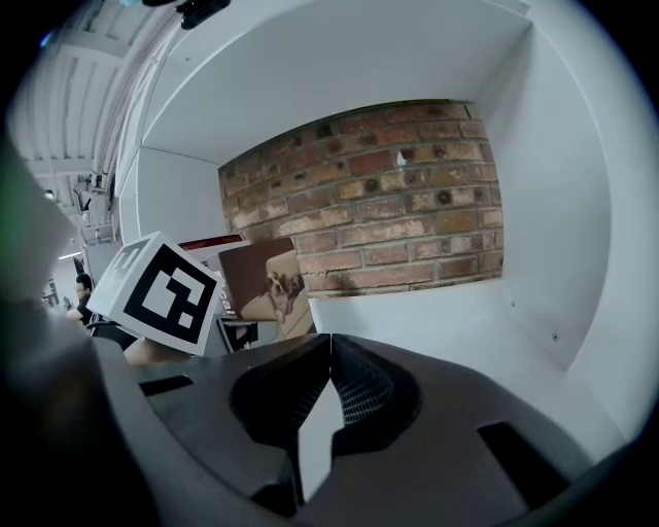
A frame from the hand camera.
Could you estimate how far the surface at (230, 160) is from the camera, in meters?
The surface at (230, 160) sits about 0.364 meters away.
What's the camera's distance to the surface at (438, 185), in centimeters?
Approximately 31.6 centimeters.
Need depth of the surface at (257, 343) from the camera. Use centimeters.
The surface at (257, 343) sits about 15.1 centimeters away.
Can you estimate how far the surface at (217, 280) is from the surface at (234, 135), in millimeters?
My estimate is 367 millimeters.
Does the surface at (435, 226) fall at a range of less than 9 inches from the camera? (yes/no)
no
